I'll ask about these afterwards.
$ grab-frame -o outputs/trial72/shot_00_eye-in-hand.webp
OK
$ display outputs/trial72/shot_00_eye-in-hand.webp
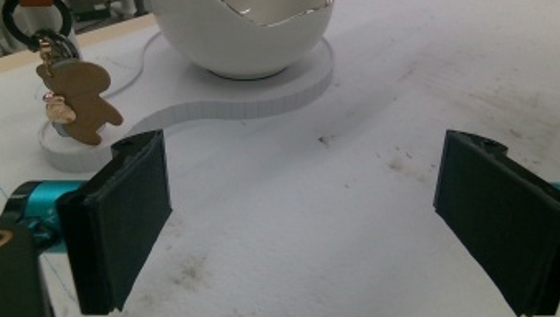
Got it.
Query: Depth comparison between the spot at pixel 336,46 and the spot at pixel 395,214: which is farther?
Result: From the camera's viewpoint, the farther of the spot at pixel 336,46 and the spot at pixel 395,214 is the spot at pixel 336,46.
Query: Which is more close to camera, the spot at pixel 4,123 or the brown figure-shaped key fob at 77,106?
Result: Of the two, the spot at pixel 4,123 and the brown figure-shaped key fob at 77,106, the one nearest the camera is the brown figure-shaped key fob at 77,106.
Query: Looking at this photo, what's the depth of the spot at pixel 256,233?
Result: Measured from the camera, the spot at pixel 256,233 is 7.6 inches away.
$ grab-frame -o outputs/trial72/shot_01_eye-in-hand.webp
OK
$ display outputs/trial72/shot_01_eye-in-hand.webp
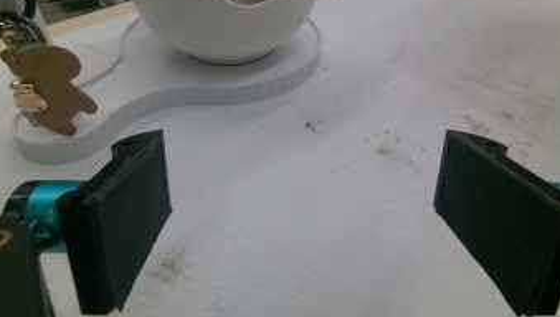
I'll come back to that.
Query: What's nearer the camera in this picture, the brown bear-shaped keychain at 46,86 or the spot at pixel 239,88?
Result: Between the brown bear-shaped keychain at 46,86 and the spot at pixel 239,88, the one more in the foreground is the brown bear-shaped keychain at 46,86.
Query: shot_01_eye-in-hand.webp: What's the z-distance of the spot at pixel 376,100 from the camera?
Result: The spot at pixel 376,100 appears at a camera distance of 10.8 inches.
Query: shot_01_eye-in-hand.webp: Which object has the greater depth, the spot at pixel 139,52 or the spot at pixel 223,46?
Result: In terms of distance to the camera, between the spot at pixel 139,52 and the spot at pixel 223,46 the larger belongs to the spot at pixel 139,52.
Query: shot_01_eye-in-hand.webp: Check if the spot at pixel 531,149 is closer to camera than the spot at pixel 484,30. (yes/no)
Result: Yes
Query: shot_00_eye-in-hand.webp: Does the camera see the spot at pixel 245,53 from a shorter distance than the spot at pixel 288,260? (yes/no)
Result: No
